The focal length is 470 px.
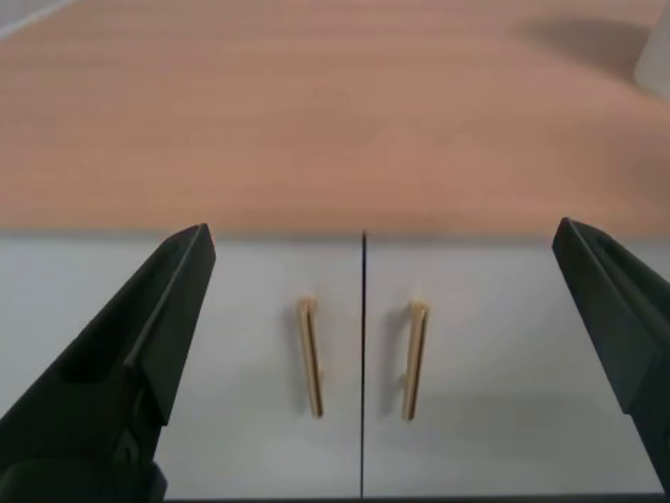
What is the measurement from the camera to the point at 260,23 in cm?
59.1

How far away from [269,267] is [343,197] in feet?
0.22

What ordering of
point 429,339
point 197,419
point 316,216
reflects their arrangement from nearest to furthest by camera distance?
point 316,216 → point 429,339 → point 197,419

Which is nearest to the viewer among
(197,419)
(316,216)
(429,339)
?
(316,216)

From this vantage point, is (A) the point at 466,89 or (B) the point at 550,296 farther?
(A) the point at 466,89

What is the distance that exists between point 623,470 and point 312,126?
1.524 ft

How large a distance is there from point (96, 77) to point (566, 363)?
47.7 cm

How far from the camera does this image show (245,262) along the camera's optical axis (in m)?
0.30

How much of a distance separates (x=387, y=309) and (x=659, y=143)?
0.762 ft

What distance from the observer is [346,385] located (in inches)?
15.41

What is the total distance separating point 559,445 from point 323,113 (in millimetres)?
378

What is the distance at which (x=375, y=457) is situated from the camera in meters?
0.48

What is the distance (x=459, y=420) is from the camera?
1.381ft

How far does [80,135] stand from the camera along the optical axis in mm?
349

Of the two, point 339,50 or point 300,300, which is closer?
point 300,300

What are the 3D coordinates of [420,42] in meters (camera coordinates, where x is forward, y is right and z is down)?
(0.518, 0.095, -0.231)

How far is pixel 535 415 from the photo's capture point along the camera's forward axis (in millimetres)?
407

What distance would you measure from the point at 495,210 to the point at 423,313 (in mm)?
87

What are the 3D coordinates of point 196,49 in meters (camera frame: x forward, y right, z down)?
(0.508, -0.147, -0.216)

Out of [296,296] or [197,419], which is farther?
[197,419]

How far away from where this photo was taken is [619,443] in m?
0.43

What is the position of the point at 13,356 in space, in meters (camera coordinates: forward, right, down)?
(0.389, -0.262, 0.086)

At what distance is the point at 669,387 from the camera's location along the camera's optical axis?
0.272ft
